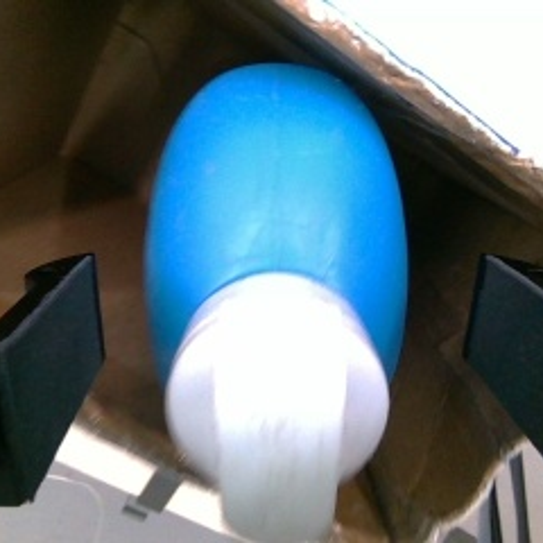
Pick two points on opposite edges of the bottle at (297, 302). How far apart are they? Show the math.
Physical span ≈ 4.2 cm
Endpoints: (148, 302), (406, 302)
Span in pixels = 406 - 148 = 258 px
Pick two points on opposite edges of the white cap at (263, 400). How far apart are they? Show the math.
Physical span ≈ 2.6 cm
Endpoints: (178, 358), (370, 454)
Span in pixels = sqrt((370 - 178)^2 + (454 - 358)^2) = 215 px
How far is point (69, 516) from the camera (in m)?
0.361
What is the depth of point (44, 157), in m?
0.216
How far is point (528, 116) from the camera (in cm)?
24.1
